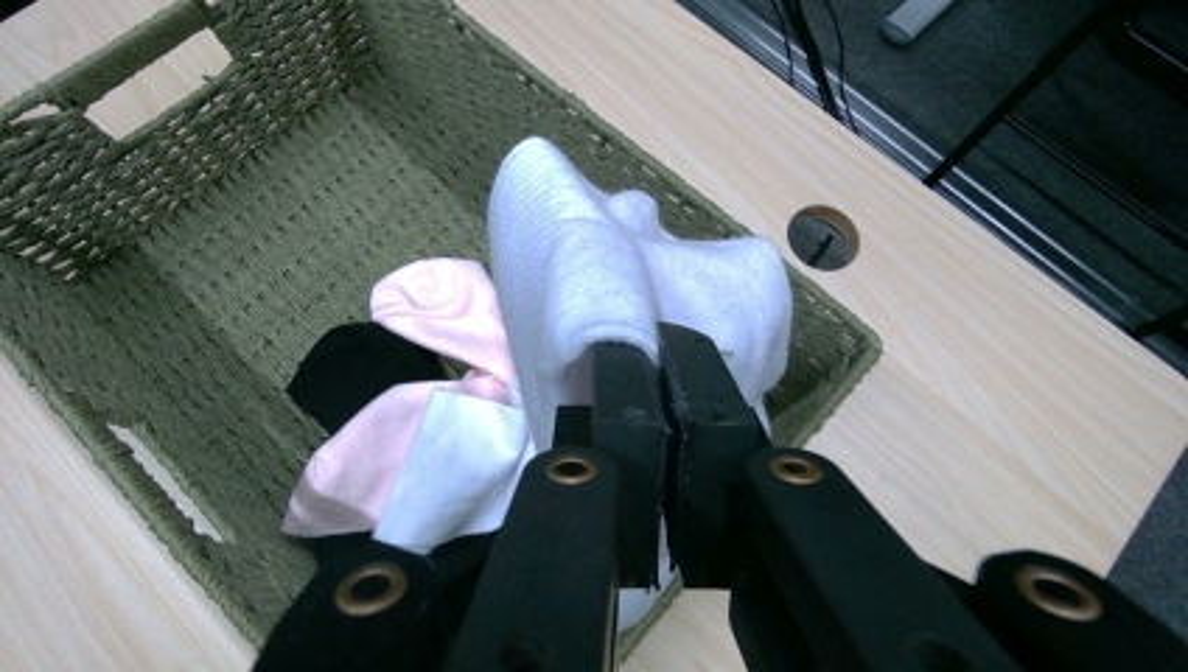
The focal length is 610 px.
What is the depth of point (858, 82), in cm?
126.2
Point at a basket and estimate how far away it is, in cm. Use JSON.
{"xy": [203, 233], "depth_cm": 39.5}
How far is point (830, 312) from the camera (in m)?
0.27
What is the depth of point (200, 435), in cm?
35.3
